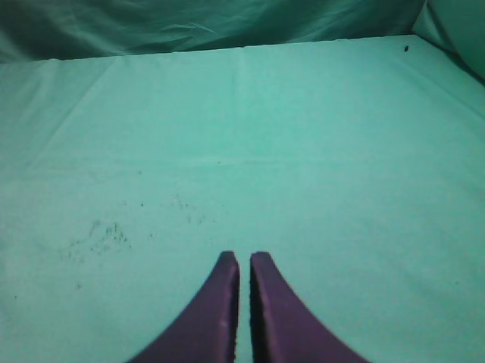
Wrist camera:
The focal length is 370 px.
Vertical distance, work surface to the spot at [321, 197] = 0.0 centimeters
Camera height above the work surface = 23.7 centimeters
